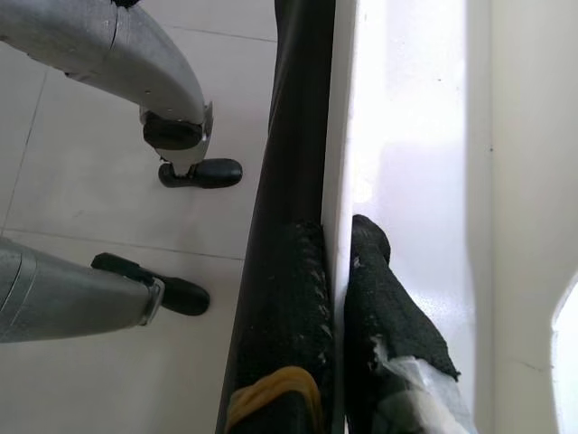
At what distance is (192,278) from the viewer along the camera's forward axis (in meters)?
0.752

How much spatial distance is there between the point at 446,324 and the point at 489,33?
5.56 inches

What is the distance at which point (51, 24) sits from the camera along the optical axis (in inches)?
9.78

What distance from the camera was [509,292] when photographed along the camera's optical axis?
0.149 m

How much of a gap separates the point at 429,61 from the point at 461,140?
0.041 m

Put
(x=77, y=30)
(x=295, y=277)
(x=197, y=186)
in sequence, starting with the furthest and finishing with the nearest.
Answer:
(x=197, y=186)
(x=77, y=30)
(x=295, y=277)

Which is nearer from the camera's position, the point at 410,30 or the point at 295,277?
the point at 295,277

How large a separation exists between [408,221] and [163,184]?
0.668 m

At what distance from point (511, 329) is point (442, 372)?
0.113 metres

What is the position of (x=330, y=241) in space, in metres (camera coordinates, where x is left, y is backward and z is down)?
(-0.008, -0.073, 0.005)

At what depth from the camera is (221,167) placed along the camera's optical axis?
2.434ft

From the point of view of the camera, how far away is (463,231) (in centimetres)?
15.2

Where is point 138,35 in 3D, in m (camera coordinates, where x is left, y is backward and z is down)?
(0.129, -0.308, -0.152)

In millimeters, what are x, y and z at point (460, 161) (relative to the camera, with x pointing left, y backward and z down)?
(-74, -159, -23)

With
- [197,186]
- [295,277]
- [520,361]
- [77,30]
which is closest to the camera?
[295,277]

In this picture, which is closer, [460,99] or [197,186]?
[460,99]

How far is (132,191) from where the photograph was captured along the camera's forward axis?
0.784 meters

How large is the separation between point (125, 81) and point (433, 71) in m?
0.275

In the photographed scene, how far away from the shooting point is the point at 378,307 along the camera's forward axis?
0.061 meters

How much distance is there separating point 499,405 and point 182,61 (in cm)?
37.9

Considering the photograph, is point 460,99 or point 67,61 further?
point 67,61

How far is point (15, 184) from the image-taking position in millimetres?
781

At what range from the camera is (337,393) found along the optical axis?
63mm
